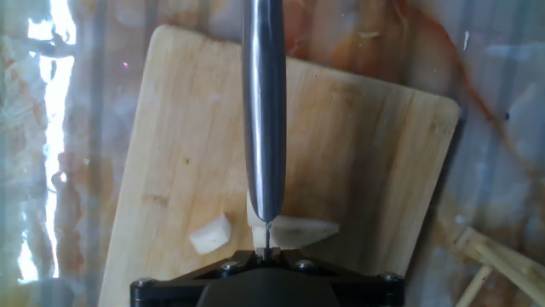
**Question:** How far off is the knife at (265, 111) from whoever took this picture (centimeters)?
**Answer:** 14.4 centimeters, roughly.

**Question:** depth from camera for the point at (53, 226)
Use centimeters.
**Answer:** I'd say 32.5 centimeters.

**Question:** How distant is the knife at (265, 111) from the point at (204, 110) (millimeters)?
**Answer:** Looks like 154 millimeters.

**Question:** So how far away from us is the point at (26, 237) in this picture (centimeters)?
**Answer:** Its depth is about 32.7 centimeters.

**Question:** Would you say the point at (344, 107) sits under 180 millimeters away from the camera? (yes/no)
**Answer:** No

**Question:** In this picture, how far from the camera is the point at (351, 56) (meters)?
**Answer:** About 0.299 meters.

